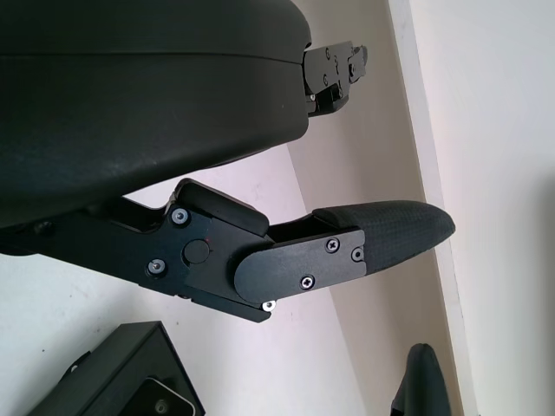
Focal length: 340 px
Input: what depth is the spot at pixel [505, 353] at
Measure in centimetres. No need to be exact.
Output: 52 cm.
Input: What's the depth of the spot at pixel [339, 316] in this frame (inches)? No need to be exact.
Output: 24 in.
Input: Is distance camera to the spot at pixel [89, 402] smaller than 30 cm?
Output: Yes.
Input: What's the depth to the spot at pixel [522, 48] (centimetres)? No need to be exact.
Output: 36 cm.
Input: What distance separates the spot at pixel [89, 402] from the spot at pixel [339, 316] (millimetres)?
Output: 492 mm.
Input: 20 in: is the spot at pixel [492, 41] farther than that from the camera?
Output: No.
